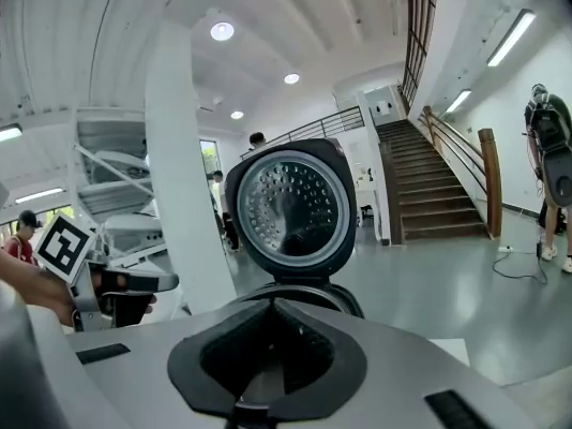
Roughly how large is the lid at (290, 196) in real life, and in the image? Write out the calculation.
Actual size ≈ 26.2 cm
Opposite edges: (282, 144), (304, 278)
Apparent size = sqrt((304 - 282)^2 + (278 - 144)^2) = 136 px
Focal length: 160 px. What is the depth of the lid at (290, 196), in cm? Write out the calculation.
Depth = focal length * actual size / apparent size = 160 * 26.2 / 136 = 30.8 cm
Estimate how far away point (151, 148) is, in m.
0.725
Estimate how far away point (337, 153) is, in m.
0.224
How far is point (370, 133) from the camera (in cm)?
169.9
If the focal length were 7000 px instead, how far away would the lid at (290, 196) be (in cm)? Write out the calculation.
Depth = focal length * actual size / apparent size = 7000 * 26.2 / 136 = 1348.5 cm
